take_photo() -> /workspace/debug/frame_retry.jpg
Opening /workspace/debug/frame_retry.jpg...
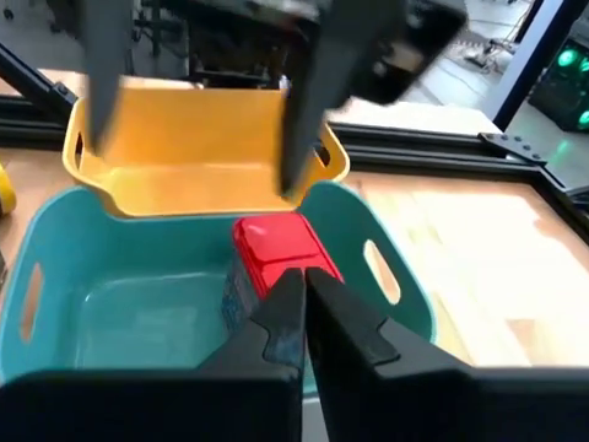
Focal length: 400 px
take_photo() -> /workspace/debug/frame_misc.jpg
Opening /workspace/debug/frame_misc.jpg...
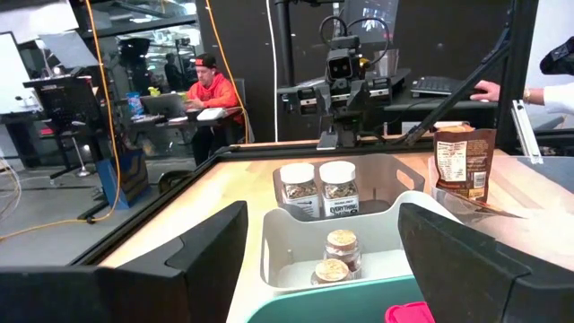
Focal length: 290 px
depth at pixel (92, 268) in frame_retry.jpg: 0.265 meters
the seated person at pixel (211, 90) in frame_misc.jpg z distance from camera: 2.707 meters
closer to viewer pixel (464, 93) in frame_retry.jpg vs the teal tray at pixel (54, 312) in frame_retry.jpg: the teal tray at pixel (54, 312) in frame_retry.jpg
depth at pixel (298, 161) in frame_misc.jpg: 0.751 meters
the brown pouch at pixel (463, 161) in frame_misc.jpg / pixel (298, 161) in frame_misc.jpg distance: 0.403 meters
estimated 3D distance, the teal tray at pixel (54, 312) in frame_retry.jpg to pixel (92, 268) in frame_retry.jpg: 0.037 meters
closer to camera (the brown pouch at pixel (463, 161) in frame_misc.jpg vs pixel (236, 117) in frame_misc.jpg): the brown pouch at pixel (463, 161) in frame_misc.jpg
